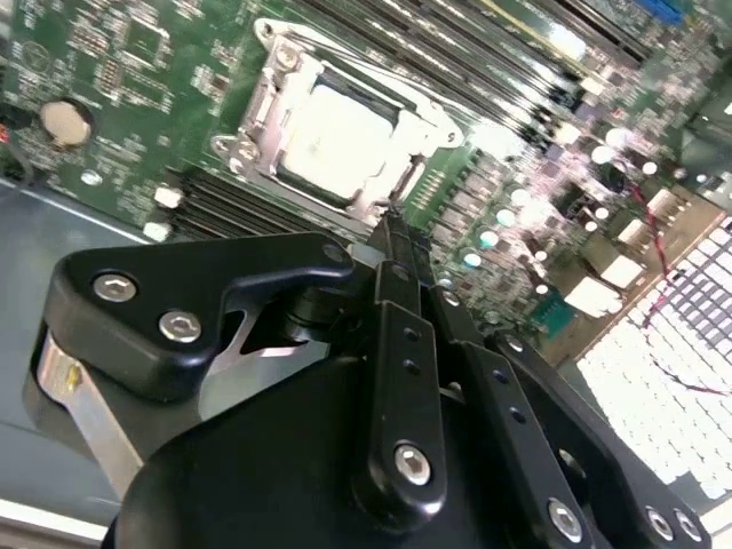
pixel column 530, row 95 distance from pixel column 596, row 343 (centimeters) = 13
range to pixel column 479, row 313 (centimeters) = 27
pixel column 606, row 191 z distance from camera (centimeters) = 23
